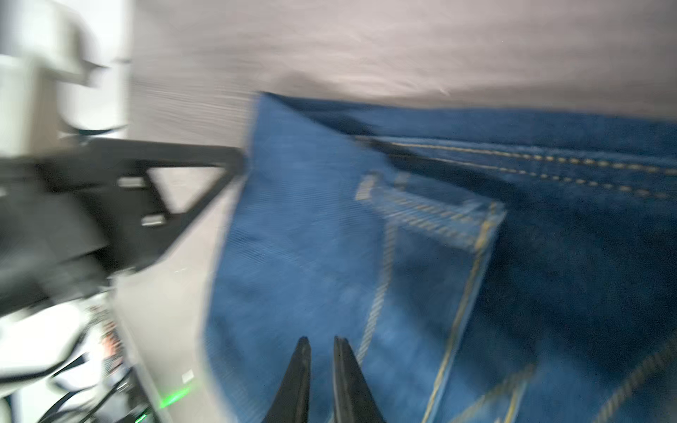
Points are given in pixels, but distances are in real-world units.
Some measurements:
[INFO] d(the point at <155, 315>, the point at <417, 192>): 43.8 cm
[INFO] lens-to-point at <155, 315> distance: 37.3 cm
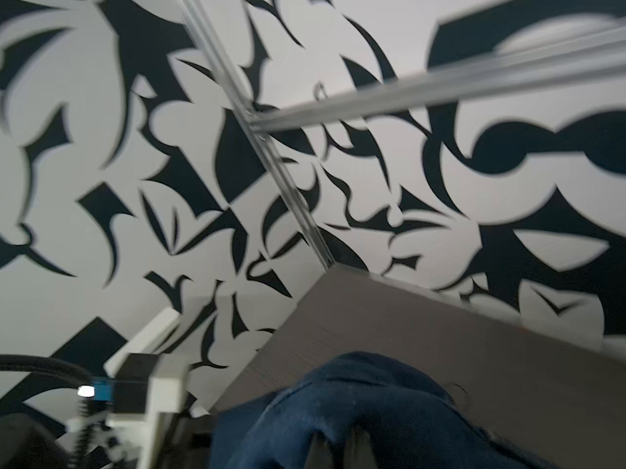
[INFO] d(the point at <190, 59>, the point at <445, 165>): 53.5 cm
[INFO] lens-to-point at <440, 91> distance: 40.8 cm
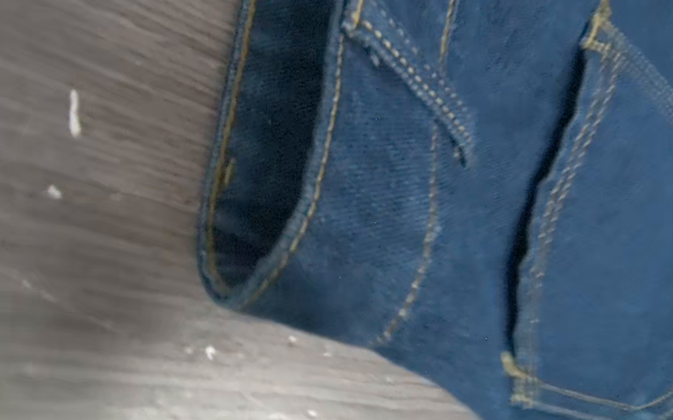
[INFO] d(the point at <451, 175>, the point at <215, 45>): 7.4 cm
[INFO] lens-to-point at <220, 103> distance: 11.9 cm
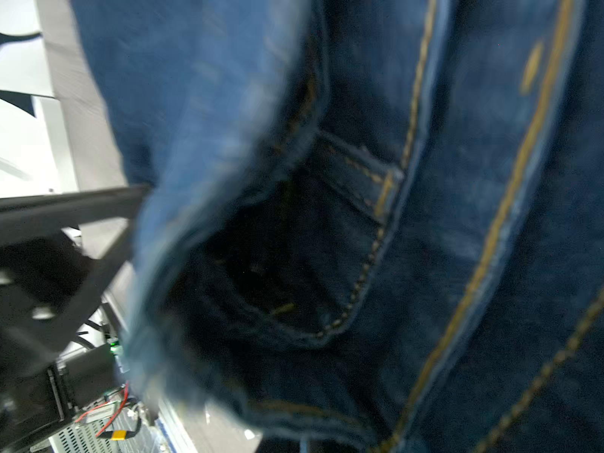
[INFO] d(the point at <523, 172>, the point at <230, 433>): 23.5 cm
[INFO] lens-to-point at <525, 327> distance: 5.7 cm
